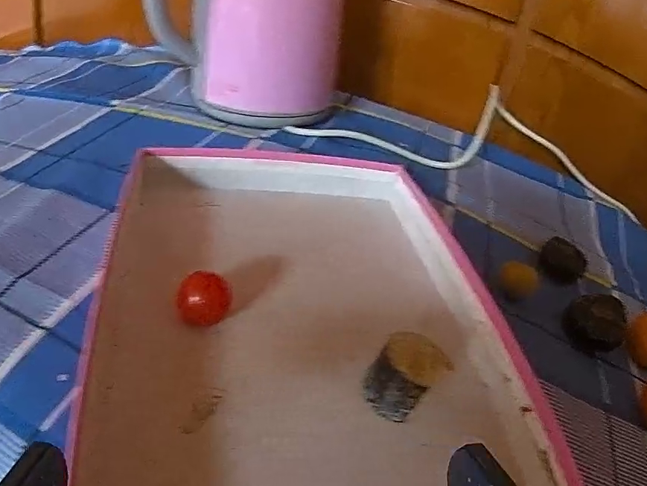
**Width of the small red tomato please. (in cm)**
roughly 2.6cm

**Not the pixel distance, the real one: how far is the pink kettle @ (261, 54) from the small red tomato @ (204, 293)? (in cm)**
roughly 27.3cm

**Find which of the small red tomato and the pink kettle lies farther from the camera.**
That's the pink kettle.

